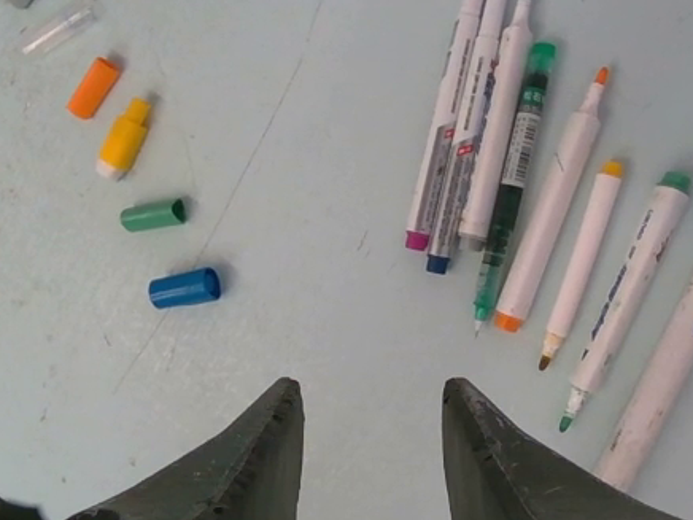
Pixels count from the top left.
how far do I still have to push forward to be even with the dark blue cap at (186, 288)
(Unit: cm) Answer in JSON. Answer: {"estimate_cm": 13.1}
How far must the arm move sideways so the gripper is aligned with the dark blue cap at (186, 288) (cm)? Answer in JSON. Positive means right. Answer: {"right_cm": -8.7}
